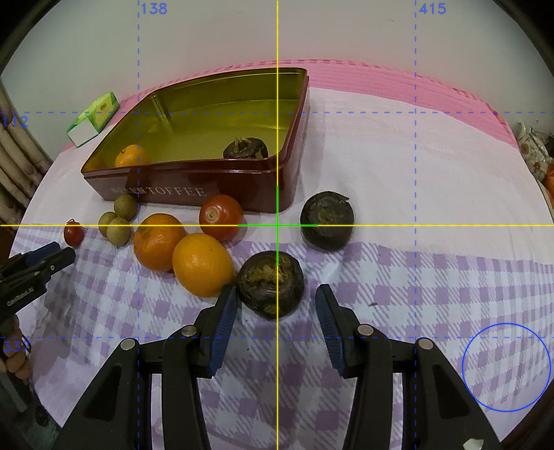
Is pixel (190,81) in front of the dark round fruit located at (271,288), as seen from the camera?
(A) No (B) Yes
(A) No
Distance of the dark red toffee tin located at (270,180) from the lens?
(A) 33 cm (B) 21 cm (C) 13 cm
(C) 13 cm
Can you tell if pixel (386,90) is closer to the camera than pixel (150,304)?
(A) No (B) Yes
(A) No
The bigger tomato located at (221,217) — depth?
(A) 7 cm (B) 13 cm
(B) 13 cm
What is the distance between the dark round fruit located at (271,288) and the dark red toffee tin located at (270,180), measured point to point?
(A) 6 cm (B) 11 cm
(A) 6 cm
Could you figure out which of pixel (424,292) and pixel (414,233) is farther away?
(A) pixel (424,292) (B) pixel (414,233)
(B) pixel (414,233)
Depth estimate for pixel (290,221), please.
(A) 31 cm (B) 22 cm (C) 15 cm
(C) 15 cm
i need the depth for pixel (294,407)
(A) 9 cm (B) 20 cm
(A) 9 cm
